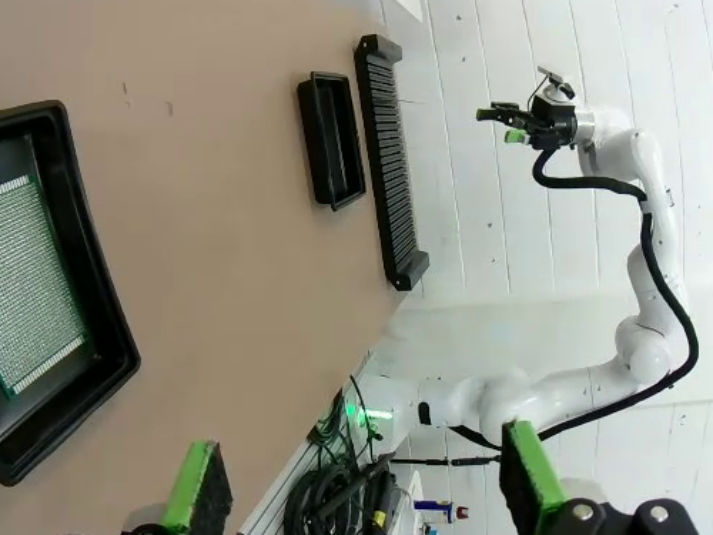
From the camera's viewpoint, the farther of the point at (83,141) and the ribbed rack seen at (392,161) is the ribbed rack seen at (392,161).
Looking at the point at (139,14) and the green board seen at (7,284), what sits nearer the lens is the green board seen at (7,284).
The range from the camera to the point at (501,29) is 1840 mm.
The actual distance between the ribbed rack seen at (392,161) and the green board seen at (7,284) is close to 805 mm.
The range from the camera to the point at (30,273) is 280 mm.
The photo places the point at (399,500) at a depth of 1235 mm.
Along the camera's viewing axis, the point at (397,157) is 1016 mm out.
